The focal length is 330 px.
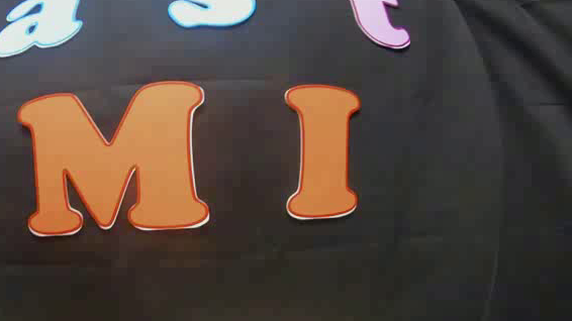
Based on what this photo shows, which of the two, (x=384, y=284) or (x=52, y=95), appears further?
(x=384, y=284)

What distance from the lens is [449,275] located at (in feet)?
2.652

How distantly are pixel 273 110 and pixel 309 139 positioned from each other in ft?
0.335

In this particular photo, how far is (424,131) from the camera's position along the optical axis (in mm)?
807

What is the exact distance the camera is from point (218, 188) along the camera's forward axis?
62.7 cm

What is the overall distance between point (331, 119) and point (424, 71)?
367 millimetres

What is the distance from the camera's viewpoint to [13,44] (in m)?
0.493

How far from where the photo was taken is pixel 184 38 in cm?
60.7

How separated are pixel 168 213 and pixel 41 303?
1.318 feet

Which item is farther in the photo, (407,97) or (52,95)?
(407,97)

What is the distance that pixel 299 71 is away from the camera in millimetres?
688

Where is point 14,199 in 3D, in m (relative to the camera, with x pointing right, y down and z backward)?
(-0.548, 0.058, -0.490)

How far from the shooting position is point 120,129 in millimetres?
558

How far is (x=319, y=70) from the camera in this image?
0.706 metres

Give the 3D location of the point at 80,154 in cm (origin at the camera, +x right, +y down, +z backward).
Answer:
(-38.4, -3.1, -53.1)

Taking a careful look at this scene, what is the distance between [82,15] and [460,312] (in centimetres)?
134.3

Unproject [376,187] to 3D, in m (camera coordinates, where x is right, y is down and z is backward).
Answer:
(0.216, 0.062, -0.750)

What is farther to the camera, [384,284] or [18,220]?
[384,284]

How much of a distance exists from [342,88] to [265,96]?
7.32 inches

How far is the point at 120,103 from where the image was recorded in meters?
0.560

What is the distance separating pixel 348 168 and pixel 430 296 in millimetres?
489
